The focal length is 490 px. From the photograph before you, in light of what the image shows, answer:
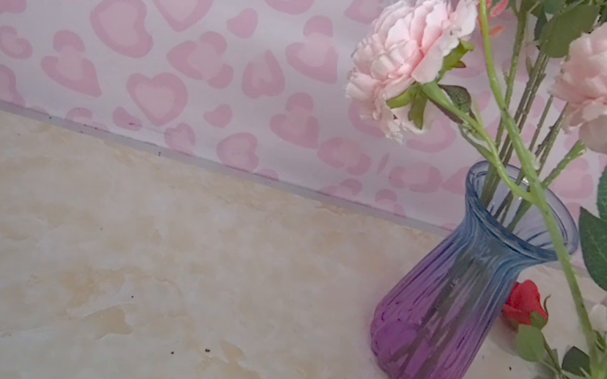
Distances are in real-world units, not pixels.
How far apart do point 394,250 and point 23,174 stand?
43.9cm

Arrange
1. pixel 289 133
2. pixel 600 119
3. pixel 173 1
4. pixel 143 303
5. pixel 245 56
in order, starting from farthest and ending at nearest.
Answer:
pixel 289 133, pixel 245 56, pixel 173 1, pixel 143 303, pixel 600 119

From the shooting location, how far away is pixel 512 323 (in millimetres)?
611

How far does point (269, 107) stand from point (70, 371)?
13.32 inches

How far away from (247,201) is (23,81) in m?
0.304

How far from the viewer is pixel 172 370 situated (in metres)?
0.456

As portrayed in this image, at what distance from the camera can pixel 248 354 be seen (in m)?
0.488

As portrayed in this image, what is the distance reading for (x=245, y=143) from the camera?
0.658 metres

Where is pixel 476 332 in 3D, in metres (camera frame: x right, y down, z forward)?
(0.163, 0.123, 0.466)

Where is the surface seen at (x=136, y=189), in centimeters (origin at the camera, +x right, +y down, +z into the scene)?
(-19.0, -0.3, 58.1)

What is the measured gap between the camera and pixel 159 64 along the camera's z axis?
59.2 centimetres

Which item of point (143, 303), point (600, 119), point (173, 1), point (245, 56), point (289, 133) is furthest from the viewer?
point (289, 133)

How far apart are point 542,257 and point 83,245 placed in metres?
0.422

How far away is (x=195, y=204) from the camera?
1.946 feet

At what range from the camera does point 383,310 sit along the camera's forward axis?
0.519 metres

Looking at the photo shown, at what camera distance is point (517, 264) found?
403 mm

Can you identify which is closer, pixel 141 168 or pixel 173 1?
pixel 173 1

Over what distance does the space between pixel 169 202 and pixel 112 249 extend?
0.087m

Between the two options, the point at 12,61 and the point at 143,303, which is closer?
the point at 143,303

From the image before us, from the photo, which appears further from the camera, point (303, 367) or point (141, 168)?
point (141, 168)

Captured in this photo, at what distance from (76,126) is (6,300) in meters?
0.247

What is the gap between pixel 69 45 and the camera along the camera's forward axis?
1.903 ft

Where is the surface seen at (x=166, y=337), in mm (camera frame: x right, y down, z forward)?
(-125, 124, 475)
